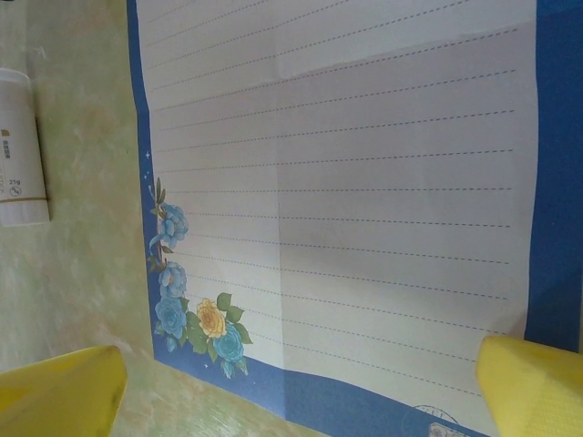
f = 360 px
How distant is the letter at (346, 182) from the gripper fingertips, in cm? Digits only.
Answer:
5.4
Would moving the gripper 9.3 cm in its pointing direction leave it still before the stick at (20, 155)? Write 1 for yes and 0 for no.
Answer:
1
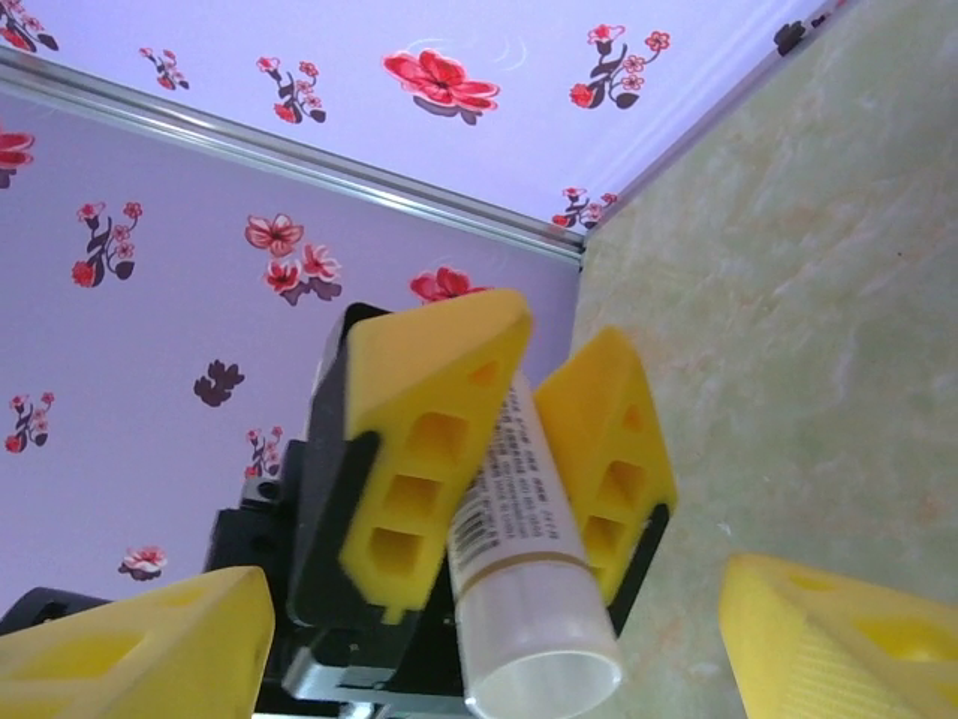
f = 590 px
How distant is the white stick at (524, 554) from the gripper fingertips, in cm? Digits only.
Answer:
0.7
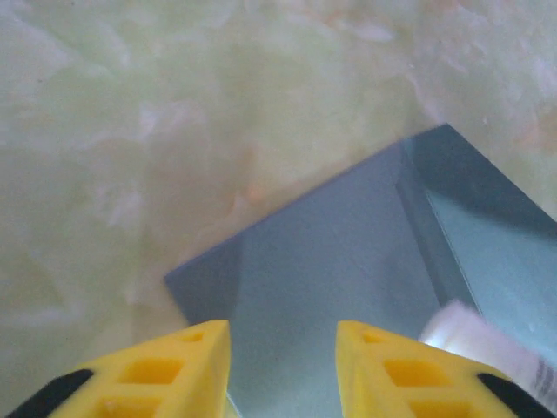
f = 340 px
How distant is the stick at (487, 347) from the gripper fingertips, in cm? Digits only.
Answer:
6.0
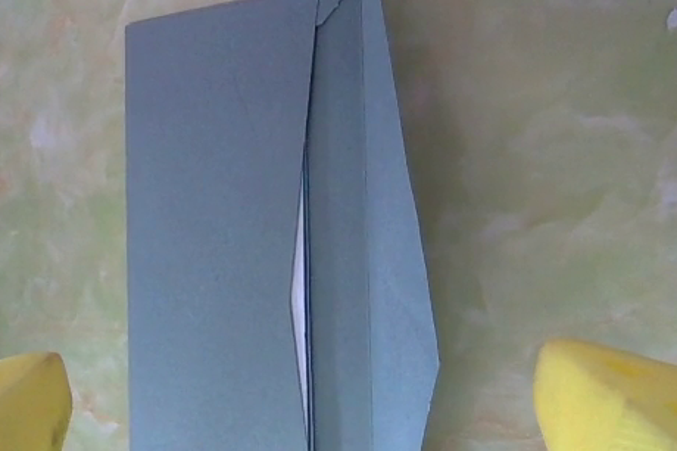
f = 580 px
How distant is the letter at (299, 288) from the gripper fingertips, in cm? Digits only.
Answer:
10.9
